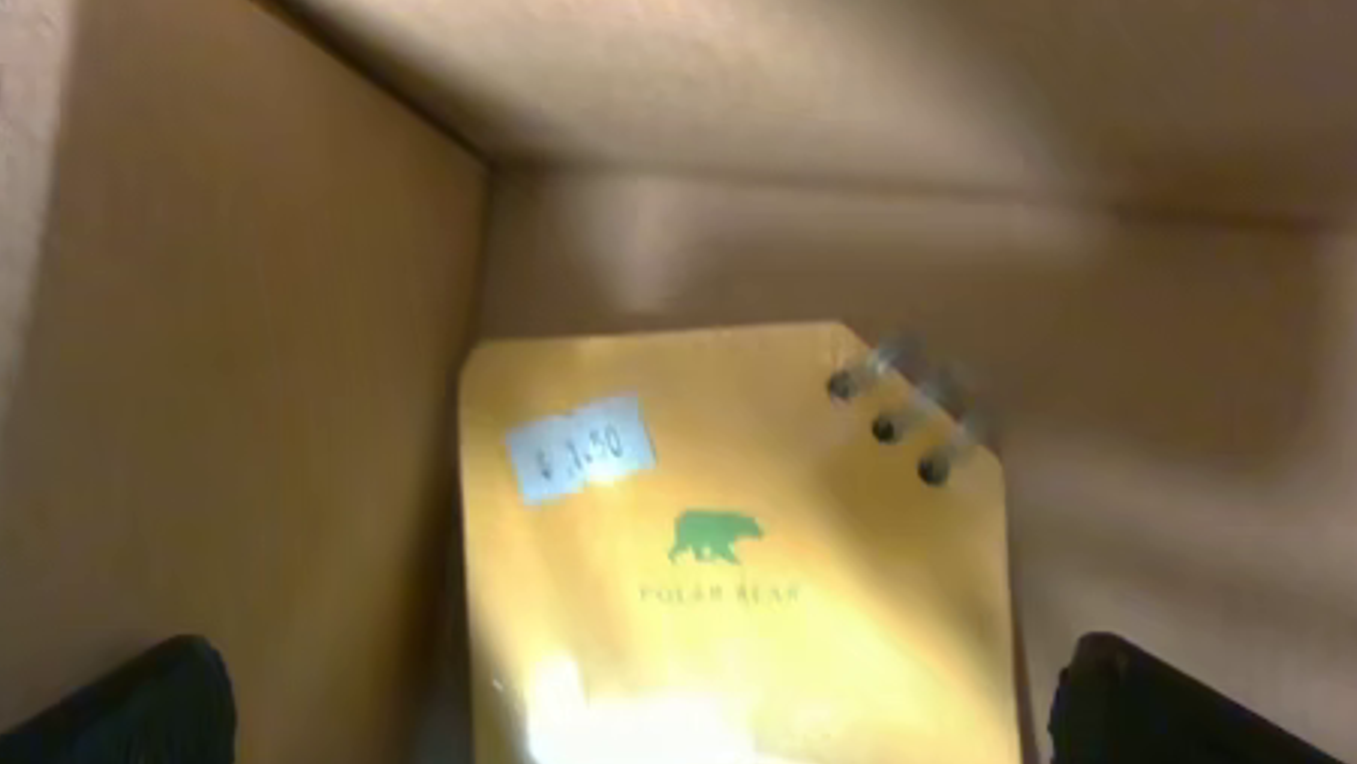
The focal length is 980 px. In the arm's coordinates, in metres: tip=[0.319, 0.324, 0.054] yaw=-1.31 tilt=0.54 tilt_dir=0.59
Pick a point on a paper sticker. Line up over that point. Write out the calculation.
Paper sticker: at (582, 449)
Going straight down, the gripper lands at: (694, 622)
Error right in the image: about -0.017 m
Error up in the image: about 0.025 m
Image right, in the arm's axes = (cos(yaw), sin(yaw)) = (cos(-1.31), sin(-1.31)) = (0.258, -0.966)
Image up, in the arm's axes = (-sin(yaw), cos(yaw)) = (0.966, 0.258)
Move = error right * image right + error up * image up = -0.017 * (0.258, -0.966) + 0.025 * (0.966, 0.258) = (0.020, 0.023) m
New position = tip + move = (0.319, 0.324) + (0.020, 0.023) = (0.339, 0.347) m
Distance to move = sqrt(0.020^2 + 0.023^2) = 0.030 m
Lined up before moving (within 0.02 m)? 0.030 >= 0.02, so no
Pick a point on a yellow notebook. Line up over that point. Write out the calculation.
Yellow notebook: at (747, 708)
Going straight down, the gripper lands at: (694, 622)
Error right in the image: about 0.008 m
Error up in the image: about -0.012 m
Image right, in the arm's axes = (cos(yaw), sin(yaw)) = (cos(-1.31), sin(-1.31)) = (0.258, -0.966)
Image up, in the arm's axes = (-sin(yaw), cos(yaw)) = (0.966, 0.258)
Move = error right * image right + error up * image up = 0.008 * (0.258, -0.966) + (-0.012) * (0.966, 0.258) = (-0.010, -0.011) m
New position = tip + move = (0.319, 0.324) + (-0.010, -0.011) = (0.309, 0.313) m
Distance to move = sqrt((-0.010)^2 + (-0.011)^2) = 0.015 m
Lined up before moving (within 0.02 m)? 0.015 < 0.02, so yes
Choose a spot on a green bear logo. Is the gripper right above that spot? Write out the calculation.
Green bear logo: at (708, 527)
Going straight down, the gripper lands at: (694, 622)
Error right in the image: about 0.003 m
Error up in the image: about 0.014 m
Image right, in the arm's axes = (cos(yaw), sin(yaw)) = (cos(-1.31), sin(-1.31)) = (0.258, -0.966)
Image up, in the arm's axes = (-sin(yaw), cos(yaw)) = (0.966, 0.258)
Move = error right * image right + error up * image up = 0.003 * (0.258, -0.966) + 0.014 * (0.966, 0.258) = (0.014, 0.001) m
New position = tip + move = (0.319, 0.324) + (0.014, 0.001) = (0.333, 0.325) m
Distance to move = sqrt(0.014^2 + 0.001^2) = 0.014 m
Lined up (within 0.02 m)? 0.014 < 0.02, so yes
